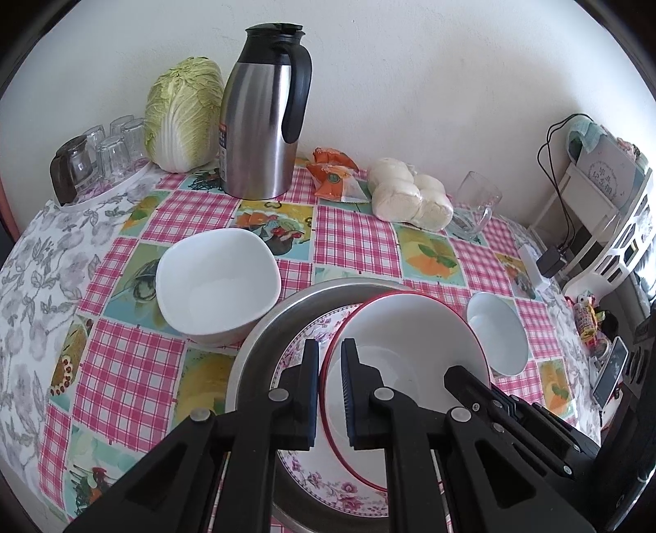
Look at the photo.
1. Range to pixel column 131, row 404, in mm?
160 mm.
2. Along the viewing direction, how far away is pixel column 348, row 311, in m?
0.211 m.
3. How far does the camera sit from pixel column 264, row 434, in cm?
5.9 cm.
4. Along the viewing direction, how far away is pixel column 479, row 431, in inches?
2.2 in.
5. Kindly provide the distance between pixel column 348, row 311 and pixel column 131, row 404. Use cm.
22.6 cm.
